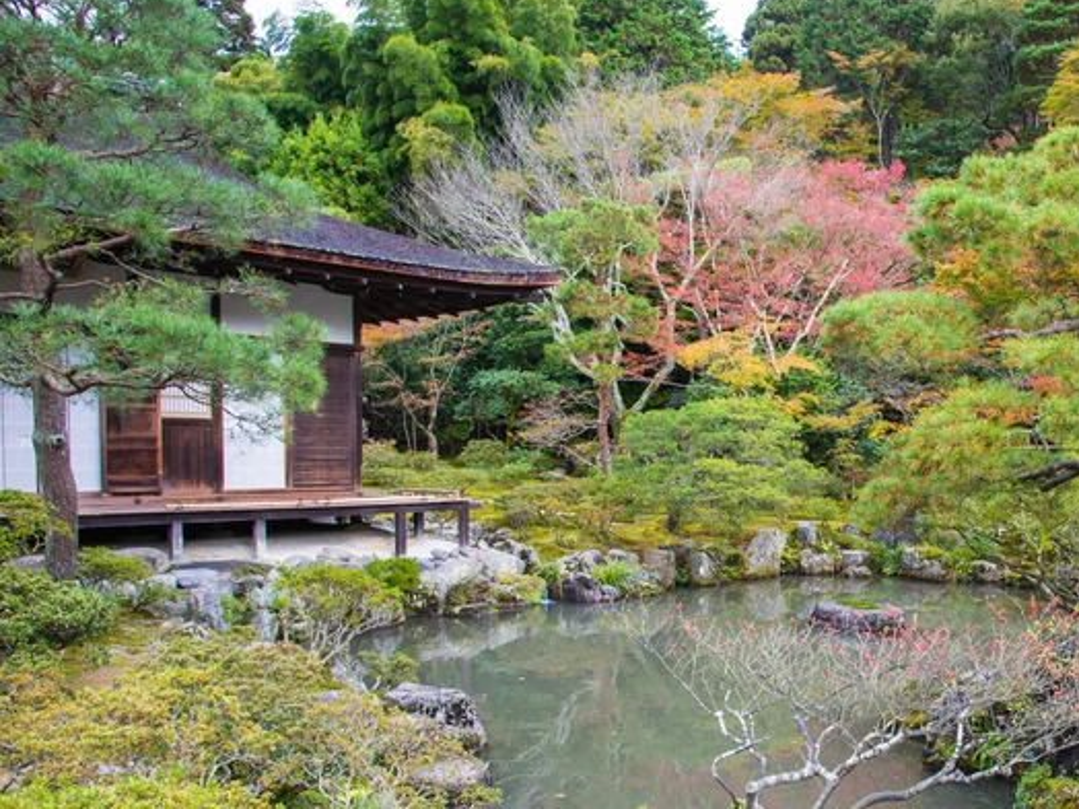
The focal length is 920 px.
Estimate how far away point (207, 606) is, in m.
6.598
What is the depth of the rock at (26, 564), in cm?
621.9
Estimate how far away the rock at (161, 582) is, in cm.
696.3
